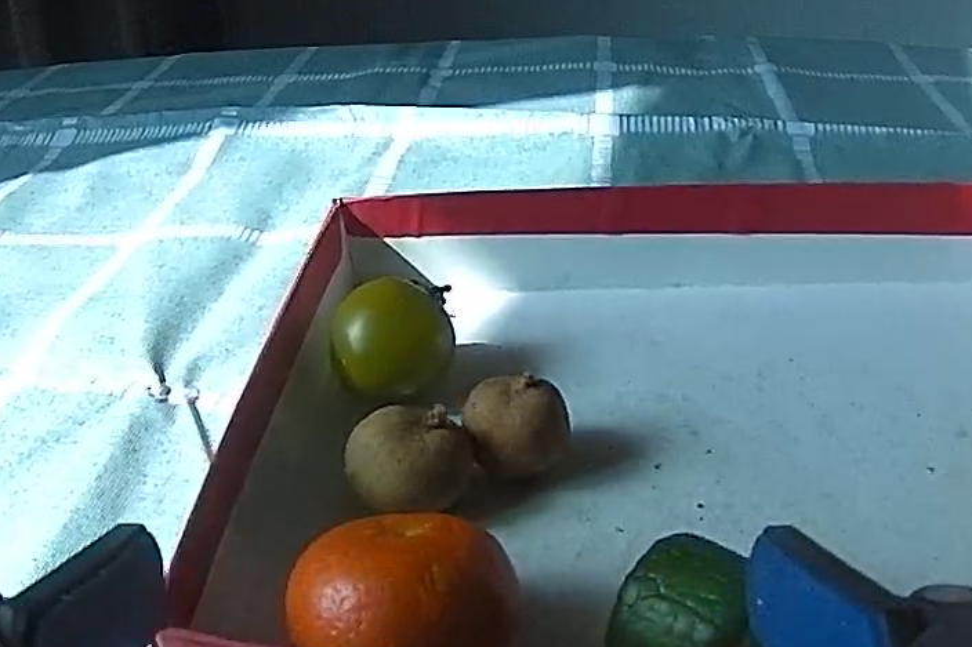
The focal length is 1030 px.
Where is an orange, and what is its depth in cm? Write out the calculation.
Location: (381, 586)
Endpoints: (288, 580), (518, 590)
Apparent size = sqrt((518 - 288)^2 + (590 - 580)^2) = 230 px
Actual size: about 4.3 cm
Distance = focal length * actual size / apparent size = 1030 * 4.3 / 230 = 19.3 cm
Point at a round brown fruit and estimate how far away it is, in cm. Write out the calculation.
Location: (519, 418)
Endpoints: (496, 377), (543, 472)
Apparent size = sqrt((543 - 496)^2 + (472 - 377)^2) = 106 px
Actual size: about 2.6 cm
Distance = focal length * actual size / apparent size = 1030 * 2.6 / 106 = 25.3 cm
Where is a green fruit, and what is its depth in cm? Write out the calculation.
Location: (388, 326)
Endpoints: (330, 338), (453, 338)
Apparent size = 453 - 330 = 123 px
Actual size: about 3.3 cm
Distance = focal length * actual size / apparent size = 1030 * 3.3 / 123 = 27.6 cm
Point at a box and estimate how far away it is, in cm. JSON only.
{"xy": [949, 381], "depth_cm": 27.4}
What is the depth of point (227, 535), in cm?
21.1
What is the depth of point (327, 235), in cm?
31.5
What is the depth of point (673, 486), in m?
0.248
